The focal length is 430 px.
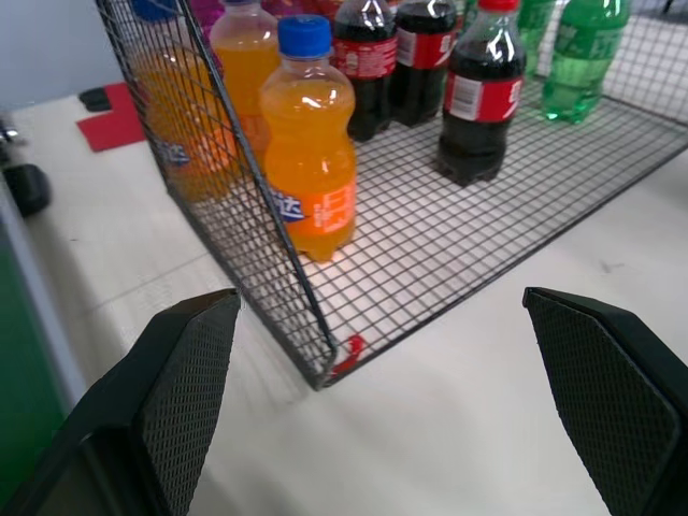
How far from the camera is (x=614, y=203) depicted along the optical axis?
35.4cm

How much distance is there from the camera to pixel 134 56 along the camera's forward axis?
0.270m

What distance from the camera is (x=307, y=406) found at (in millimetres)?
235

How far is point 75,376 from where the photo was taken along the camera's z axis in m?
0.177

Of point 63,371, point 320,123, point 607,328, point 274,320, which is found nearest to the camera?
point 607,328

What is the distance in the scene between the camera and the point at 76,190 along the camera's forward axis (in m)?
0.386

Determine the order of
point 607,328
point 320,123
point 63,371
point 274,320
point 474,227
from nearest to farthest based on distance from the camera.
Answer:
point 607,328 → point 63,371 → point 320,123 → point 274,320 → point 474,227

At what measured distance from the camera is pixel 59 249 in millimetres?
330

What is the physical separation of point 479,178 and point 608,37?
18.1 centimetres

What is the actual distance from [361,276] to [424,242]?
6.0 cm

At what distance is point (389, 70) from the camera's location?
1.240ft

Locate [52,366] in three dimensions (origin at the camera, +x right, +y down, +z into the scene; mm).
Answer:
(-125, 45, 180)

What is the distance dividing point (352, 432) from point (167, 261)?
19.1 centimetres

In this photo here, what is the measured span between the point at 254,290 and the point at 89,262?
0.135 m

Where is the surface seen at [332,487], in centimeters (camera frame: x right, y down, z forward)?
(-0.6, 11.0, 20.6)

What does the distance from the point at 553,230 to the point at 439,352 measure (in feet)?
0.501

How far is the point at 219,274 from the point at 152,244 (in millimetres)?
69

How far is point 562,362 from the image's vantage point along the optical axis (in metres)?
0.087

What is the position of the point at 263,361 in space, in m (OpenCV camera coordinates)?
(-0.048, 0.061, 0.257)

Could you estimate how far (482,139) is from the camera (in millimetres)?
337

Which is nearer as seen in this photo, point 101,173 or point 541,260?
point 541,260

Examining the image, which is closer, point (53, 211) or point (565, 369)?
point (565, 369)
